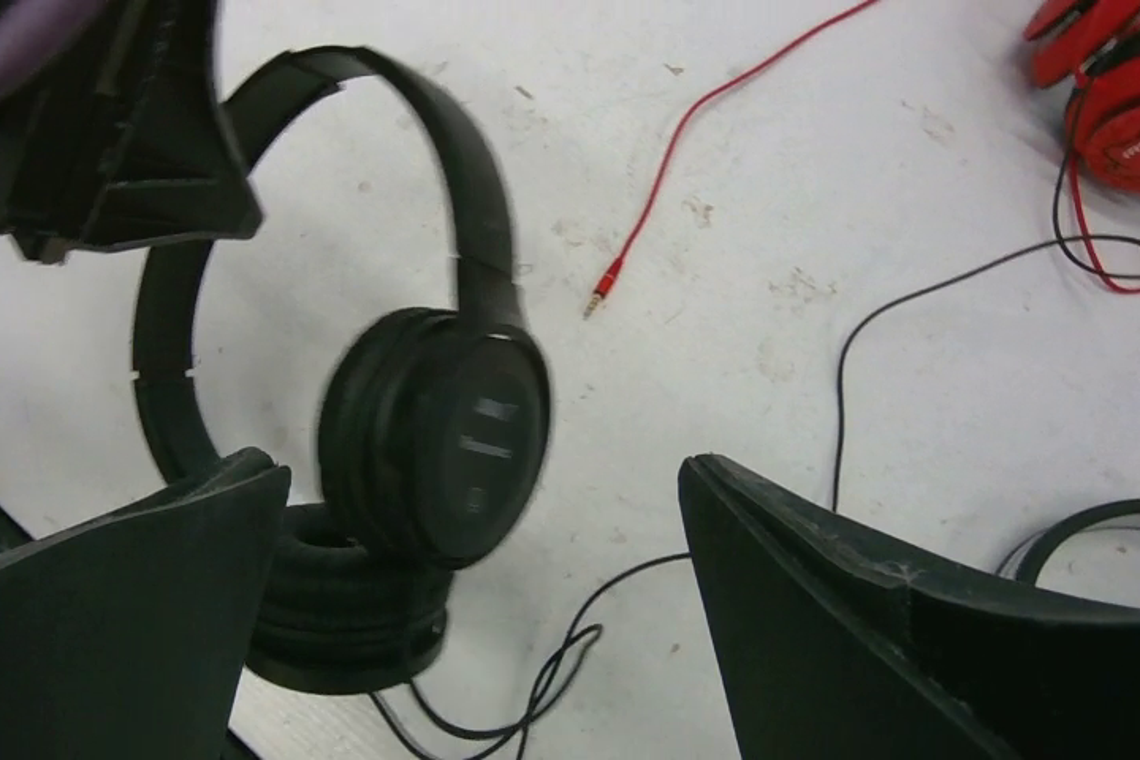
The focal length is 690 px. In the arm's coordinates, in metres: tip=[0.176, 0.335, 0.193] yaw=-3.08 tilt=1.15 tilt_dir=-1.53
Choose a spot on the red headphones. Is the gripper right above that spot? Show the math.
Red headphones: pixel (1102, 46)
Spot straight below the gripper: (477, 477)
Offset right in the image ~ 0.333 m
Offset up in the image ~ 0.243 m
Image right, in the arm's axes = (cos(yaw), sin(yaw)) = (cos(-3.08), sin(-3.08)) = (-0.998, -0.062)
Image up, in the arm's axes = (-sin(yaw), cos(yaw)) = (0.062, -0.998)
Move = offset right * image right + offset up * image up = 0.333 * (-0.998, -0.062) + 0.243 * (0.062, -0.998) = (-0.317, -0.263) m
New position = tip + move = (0.176, 0.335) + (-0.317, -0.263) = (-0.141, 0.072) m
Length of the move = sqrt((-0.317)**2 + (-0.263)**2) = 0.412 m
Lined up (within 0.02 m)? 0.412 >= 0.02, so no
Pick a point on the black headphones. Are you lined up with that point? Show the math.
Black headphones: pixel (436, 404)
Spot straight below the gripper: (477, 477)
Offset right in the image ~ -0.010 m
Offset up in the image ~ 0.015 m
Image right, in the arm's axes = (cos(yaw), sin(yaw)) = (cos(-3.08), sin(-3.08)) = (-0.998, -0.062)
Image up, in the arm's axes = (-sin(yaw), cos(yaw)) = (0.062, -0.998)
Move = offset right * image right + offset up * image up = -0.010 * (-0.998, -0.062) + 0.015 * (0.062, -0.998) = (0.011, -0.014) m
New position = tip + move = (0.176, 0.335) + (0.011, -0.014) = (0.187, 0.321) m
Length of the move = sqrt(0.011**2 + (-0.014)**2) = 0.018 m
Lined up (within 0.02 m)? 0.018 < 0.02, so yes
